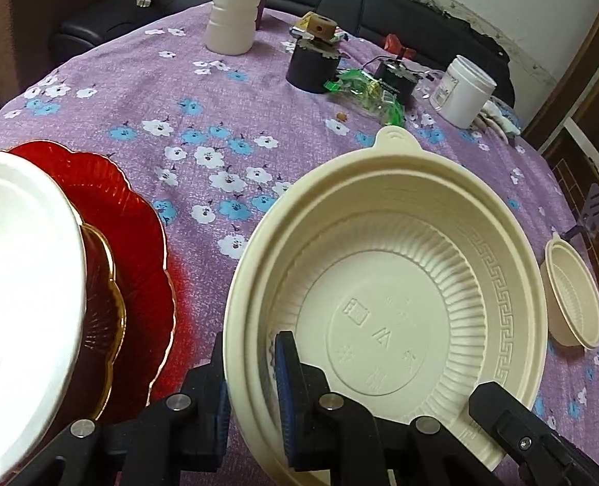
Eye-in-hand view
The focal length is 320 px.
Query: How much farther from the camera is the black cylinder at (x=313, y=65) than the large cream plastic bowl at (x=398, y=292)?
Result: 18.1 centimeters.
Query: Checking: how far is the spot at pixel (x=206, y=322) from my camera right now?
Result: 15.8 centimeters.
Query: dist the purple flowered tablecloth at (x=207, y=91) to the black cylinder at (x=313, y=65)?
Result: 13.0 centimeters.
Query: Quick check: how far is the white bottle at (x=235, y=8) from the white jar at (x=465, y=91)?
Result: 36.1 centimeters.
